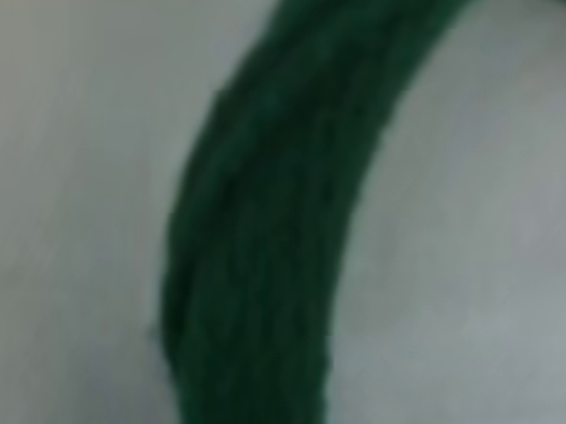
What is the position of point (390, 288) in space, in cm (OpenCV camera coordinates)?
(1.2, 0.9, 13.4)

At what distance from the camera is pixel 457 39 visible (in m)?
0.129

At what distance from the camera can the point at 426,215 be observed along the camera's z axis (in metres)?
0.133

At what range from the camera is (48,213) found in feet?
0.436

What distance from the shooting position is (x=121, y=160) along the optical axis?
0.431 ft

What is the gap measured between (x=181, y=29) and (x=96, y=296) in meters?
0.032

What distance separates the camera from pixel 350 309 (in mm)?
135

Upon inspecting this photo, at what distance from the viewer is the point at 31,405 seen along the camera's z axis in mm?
139

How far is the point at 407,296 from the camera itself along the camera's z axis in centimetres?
13.5

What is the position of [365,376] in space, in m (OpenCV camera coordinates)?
(0.010, 0.019, 0.137)

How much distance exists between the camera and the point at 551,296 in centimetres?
13.4

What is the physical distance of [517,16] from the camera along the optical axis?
128 millimetres

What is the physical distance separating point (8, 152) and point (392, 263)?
0.045m

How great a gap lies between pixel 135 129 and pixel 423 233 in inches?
1.36

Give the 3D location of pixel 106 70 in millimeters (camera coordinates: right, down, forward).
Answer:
(-19, -16, 129)
